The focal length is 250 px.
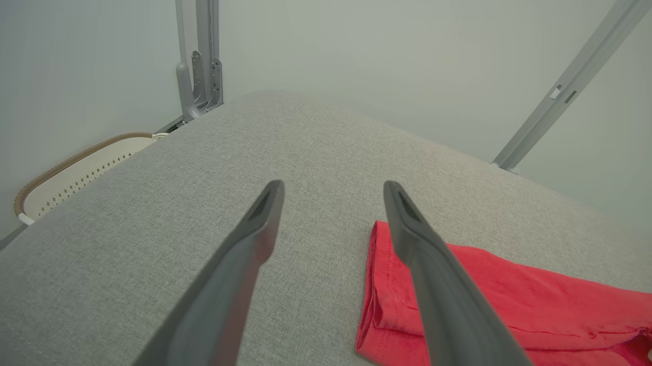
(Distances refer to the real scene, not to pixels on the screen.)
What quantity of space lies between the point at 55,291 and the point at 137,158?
0.486ft

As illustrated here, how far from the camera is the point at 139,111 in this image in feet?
1.90

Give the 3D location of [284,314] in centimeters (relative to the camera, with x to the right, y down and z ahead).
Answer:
(-3.2, 10.5, 18.5)

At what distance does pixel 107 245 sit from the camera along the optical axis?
0.621 feet

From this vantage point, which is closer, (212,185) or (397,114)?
(212,185)

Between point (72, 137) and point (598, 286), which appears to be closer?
point (598, 286)

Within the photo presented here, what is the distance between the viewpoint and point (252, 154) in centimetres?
30.5

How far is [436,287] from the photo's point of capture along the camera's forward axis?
0.07m

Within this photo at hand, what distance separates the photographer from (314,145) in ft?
1.14

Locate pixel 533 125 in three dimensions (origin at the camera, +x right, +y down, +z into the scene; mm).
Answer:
(567, -137, 667)

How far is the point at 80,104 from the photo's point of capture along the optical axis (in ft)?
1.43

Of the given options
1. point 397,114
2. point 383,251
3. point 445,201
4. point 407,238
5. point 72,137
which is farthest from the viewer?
point 397,114

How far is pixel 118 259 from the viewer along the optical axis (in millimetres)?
184

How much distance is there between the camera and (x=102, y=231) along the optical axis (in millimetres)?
197

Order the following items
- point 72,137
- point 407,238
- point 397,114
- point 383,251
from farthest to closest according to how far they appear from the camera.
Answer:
1. point 397,114
2. point 72,137
3. point 383,251
4. point 407,238

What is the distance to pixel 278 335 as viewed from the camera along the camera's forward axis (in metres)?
0.18

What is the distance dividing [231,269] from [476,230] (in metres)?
0.30

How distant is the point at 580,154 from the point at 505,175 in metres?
0.47

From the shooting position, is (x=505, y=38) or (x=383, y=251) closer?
(x=383, y=251)

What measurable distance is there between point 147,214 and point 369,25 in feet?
2.09

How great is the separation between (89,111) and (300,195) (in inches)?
19.17

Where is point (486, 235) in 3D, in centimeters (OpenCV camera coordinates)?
(18.7, 7.1, 28.8)

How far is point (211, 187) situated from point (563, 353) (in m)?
0.35
